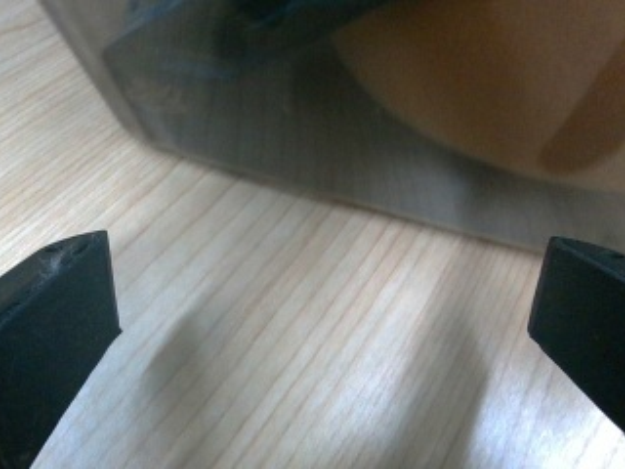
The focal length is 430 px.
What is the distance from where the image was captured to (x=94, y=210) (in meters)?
0.12

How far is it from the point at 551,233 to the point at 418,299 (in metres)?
0.04

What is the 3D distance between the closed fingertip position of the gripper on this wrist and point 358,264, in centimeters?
1.5

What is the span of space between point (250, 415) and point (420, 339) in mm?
48

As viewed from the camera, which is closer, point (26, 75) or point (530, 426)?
point (530, 426)

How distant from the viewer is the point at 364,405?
10.7 cm

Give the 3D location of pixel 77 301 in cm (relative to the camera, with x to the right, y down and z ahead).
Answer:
(-4.2, 1.2, 7.3)

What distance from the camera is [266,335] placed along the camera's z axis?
0.11m

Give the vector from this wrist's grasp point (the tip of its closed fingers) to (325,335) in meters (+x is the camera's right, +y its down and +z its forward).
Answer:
(0.002, 0.019, 0.000)

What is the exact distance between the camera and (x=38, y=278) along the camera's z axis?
6.6 cm

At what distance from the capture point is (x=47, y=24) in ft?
0.52

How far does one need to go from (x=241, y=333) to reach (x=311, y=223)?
38mm

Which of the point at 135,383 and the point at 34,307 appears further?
the point at 135,383

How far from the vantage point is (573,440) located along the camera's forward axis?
10.8 centimetres

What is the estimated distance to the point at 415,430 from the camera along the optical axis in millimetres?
105

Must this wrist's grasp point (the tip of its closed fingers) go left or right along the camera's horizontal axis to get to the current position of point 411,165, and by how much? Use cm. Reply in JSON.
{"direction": "right", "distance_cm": 2.3}

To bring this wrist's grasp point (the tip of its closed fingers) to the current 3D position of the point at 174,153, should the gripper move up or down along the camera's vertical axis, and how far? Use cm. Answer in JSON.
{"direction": "up", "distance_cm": 3.4}

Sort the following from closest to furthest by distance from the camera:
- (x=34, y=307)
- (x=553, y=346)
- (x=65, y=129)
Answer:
(x=34, y=307)
(x=553, y=346)
(x=65, y=129)

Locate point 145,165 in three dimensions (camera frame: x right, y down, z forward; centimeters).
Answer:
(-5.4, -2.2, 13.3)

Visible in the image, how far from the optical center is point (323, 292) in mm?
119

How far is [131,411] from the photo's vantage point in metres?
0.10

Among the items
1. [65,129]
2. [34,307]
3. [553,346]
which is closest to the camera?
[34,307]

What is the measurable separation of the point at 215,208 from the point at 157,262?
0.078 ft

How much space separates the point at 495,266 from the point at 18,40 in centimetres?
18.7

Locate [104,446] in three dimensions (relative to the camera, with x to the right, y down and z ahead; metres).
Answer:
(-0.050, 0.051, 0.097)

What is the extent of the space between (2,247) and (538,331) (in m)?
0.14

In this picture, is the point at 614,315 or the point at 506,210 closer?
the point at 614,315
